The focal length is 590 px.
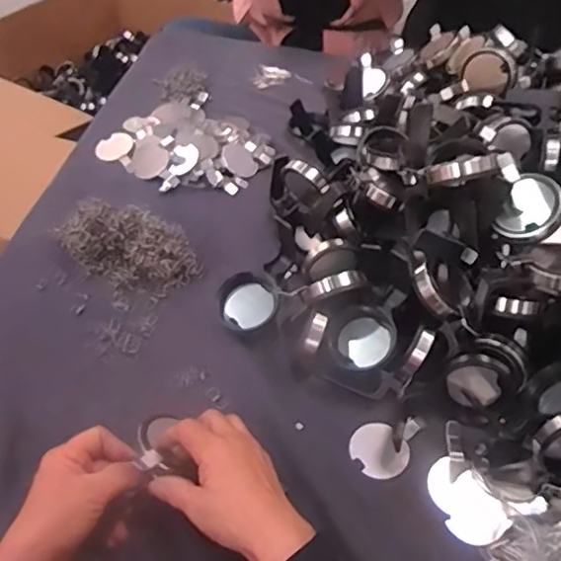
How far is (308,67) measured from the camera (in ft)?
3.631

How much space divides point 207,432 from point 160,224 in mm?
290

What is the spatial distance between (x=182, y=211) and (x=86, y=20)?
3.360ft

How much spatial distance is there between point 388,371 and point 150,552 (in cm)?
27.5

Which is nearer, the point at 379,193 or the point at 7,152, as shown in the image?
the point at 379,193

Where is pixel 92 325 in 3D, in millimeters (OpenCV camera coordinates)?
(-203, 48, 637)

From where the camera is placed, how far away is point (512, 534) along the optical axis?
20.20 inches

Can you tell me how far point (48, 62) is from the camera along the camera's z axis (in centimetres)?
154.0

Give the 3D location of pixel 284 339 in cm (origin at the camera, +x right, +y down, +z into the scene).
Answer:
(0.5, 6.1, 61.0)

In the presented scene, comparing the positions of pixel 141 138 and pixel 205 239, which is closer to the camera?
pixel 205 239

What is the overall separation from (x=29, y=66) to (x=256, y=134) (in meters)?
0.935

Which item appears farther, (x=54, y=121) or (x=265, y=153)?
(x=54, y=121)

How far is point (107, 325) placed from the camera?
63.8 cm

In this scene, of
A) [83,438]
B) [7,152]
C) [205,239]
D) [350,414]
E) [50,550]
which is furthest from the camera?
[7,152]

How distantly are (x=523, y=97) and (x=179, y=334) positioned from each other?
1.687 feet

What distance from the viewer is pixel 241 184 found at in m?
0.832

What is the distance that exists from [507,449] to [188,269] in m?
0.390

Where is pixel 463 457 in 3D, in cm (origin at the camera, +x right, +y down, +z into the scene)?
(17.2, 16.7, 55.4)

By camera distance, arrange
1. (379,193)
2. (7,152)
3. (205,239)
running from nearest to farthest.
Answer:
1. (379,193)
2. (205,239)
3. (7,152)

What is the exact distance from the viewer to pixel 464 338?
1.914ft

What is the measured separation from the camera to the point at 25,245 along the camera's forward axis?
0.700 m

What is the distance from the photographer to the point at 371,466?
1.821ft

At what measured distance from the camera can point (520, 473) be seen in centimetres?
56.3
